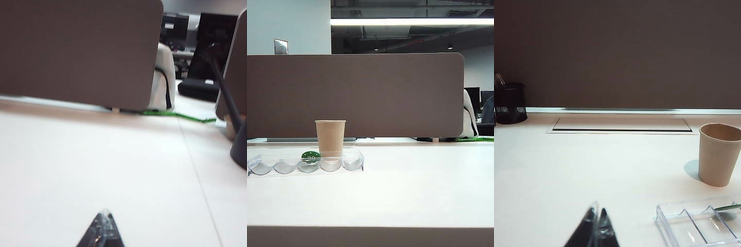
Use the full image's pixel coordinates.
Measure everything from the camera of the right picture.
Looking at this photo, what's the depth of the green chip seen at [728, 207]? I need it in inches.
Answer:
12.5
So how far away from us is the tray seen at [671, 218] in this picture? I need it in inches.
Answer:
12.9
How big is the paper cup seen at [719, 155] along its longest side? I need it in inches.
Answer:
4.3
